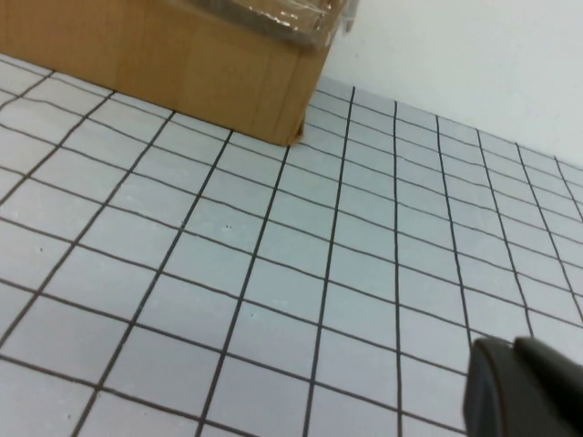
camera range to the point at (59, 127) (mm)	379
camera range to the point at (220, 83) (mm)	418
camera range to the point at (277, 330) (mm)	303
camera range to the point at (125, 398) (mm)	246
